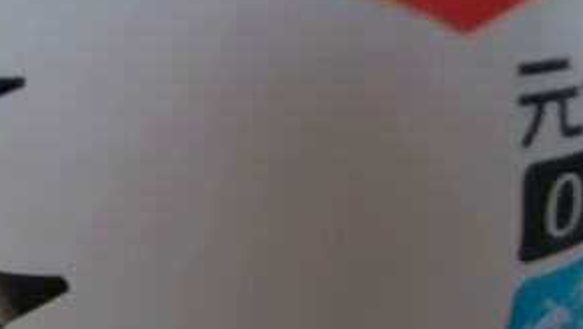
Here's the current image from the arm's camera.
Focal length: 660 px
The camera sees the spot at pixel (167, 51) at a depth of 5 centimeters.
Looking through the camera, the spot at pixel (513, 45) is about 6 centimeters away.
The straight-line distance between the spot at pixel (141, 307) and the spot at pixel (5, 295) is 2 centimeters.
The distance from the spot at pixel (31, 261) to the spot at pixel (513, 45) is 5 centimeters.
Along the camera's viewing axis, the spot at pixel (5, 295) is 7 centimeters out.
Judging by eye, the spot at pixel (31, 261) is 6 centimeters from the camera.
Measured from the camera, the spot at pixel (119, 319) is 6 centimeters away.
